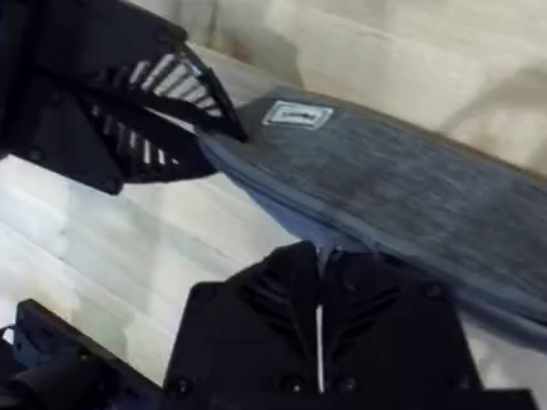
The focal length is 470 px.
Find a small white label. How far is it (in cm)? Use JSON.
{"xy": [300, 115], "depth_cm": 26.1}
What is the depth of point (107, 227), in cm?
40.3
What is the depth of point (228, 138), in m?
0.243
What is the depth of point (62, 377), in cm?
39.8
